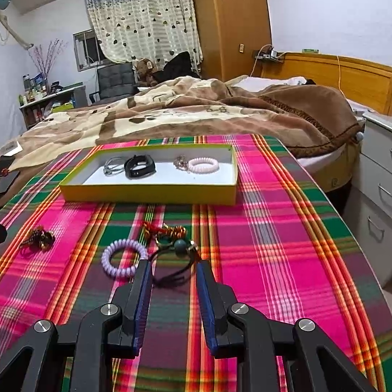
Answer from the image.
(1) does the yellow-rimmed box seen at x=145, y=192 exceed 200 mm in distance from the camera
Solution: Yep
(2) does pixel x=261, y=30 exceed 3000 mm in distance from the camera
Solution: Nope
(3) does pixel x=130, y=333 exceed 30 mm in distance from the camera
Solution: Yep
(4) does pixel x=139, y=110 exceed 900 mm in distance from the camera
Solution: Yep
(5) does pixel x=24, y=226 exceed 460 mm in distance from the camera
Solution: Nope
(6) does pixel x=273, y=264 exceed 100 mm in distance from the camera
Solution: Yep
